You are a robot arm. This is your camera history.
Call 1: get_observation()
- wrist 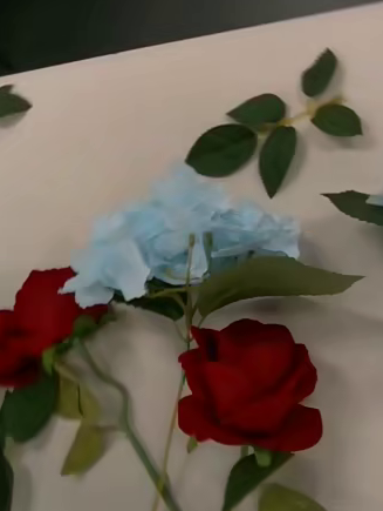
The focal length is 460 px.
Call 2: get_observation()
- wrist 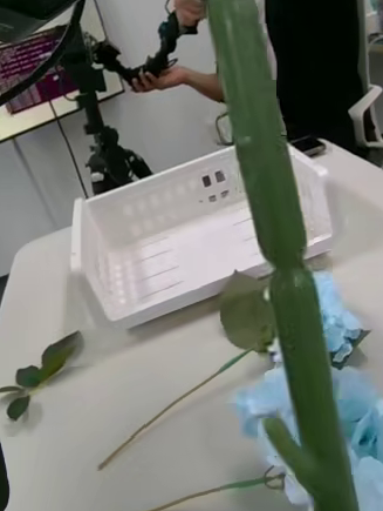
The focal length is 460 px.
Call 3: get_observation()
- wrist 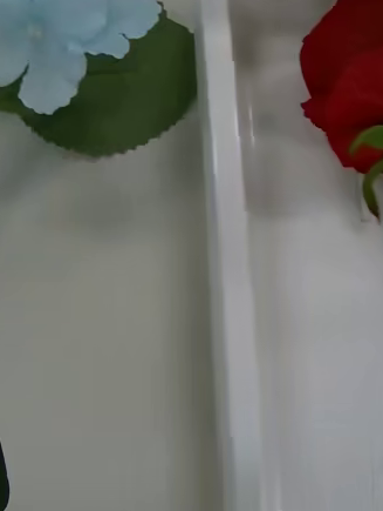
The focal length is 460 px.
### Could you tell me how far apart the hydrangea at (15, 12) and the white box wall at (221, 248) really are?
11.5 cm

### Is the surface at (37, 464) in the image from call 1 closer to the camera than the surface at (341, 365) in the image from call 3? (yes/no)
No

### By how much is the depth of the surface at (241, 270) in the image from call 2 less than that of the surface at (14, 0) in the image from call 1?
149.1 cm

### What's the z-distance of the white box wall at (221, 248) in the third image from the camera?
18.7 cm

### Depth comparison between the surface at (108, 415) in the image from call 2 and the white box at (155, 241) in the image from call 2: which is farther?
The white box at (155, 241) in the image from call 2

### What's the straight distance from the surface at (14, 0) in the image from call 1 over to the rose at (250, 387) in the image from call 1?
241.9 cm

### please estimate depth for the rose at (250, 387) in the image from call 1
28.3 cm

